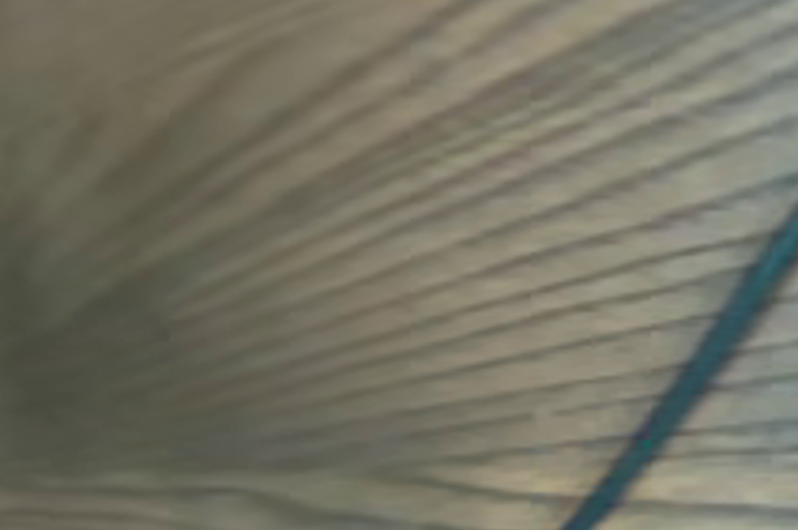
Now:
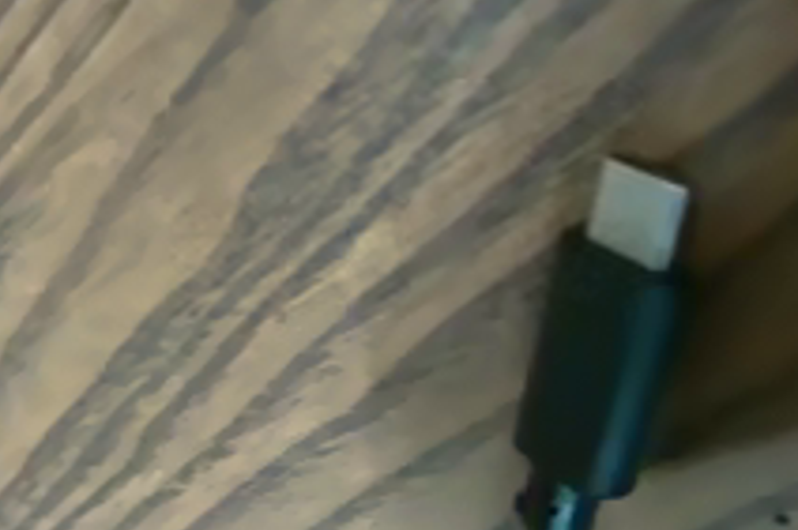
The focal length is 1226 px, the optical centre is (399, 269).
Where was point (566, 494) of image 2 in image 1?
out of view
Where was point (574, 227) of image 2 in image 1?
out of view
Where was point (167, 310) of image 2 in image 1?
[652, 9]
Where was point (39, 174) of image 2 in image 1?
out of view
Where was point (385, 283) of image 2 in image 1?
out of view
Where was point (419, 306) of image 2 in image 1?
out of view
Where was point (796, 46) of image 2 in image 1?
out of view
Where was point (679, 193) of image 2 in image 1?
out of view
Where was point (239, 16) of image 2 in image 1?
out of view
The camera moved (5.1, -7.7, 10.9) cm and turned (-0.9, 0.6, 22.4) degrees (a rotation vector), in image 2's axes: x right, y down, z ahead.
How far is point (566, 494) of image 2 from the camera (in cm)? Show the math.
Same point in image 1: out of view, so can't triangulate
Depth by eye: about 11.0 cm
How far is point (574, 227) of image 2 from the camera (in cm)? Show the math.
Same point in image 1: out of view, so can't triangulate
Depth by eye: about 10.5 cm
